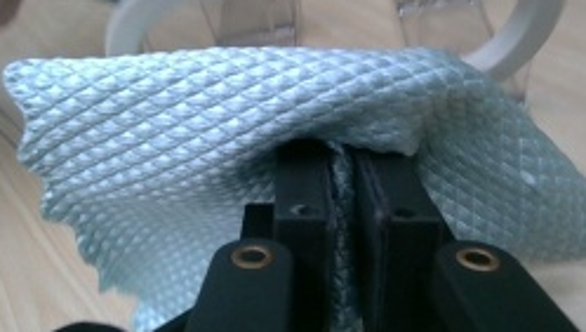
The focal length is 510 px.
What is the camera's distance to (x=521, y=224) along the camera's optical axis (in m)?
0.101

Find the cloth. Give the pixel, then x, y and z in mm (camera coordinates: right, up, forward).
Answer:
(257, 125), at (-6, 7, 88)

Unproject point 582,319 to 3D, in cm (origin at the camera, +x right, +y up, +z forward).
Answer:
(9.0, -4.8, 16.3)

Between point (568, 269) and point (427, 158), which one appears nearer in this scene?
point (427, 158)

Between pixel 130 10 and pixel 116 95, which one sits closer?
pixel 116 95

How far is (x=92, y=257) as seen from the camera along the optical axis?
118 millimetres

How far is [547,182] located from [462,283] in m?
0.044

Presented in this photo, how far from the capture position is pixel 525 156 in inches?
3.76

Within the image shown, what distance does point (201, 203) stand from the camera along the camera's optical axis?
9.8 centimetres

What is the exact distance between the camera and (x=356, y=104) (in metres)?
0.087

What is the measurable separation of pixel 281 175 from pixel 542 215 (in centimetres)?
5.2

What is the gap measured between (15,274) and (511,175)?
0.691 feet

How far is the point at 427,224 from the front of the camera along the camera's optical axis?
7.2 cm

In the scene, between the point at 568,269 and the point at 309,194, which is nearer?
the point at 309,194

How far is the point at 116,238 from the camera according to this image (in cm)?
11.3

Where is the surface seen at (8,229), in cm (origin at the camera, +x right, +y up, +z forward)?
(-13.4, -3.0, 24.0)

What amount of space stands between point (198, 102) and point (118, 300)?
141 millimetres

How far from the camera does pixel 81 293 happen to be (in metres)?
0.210
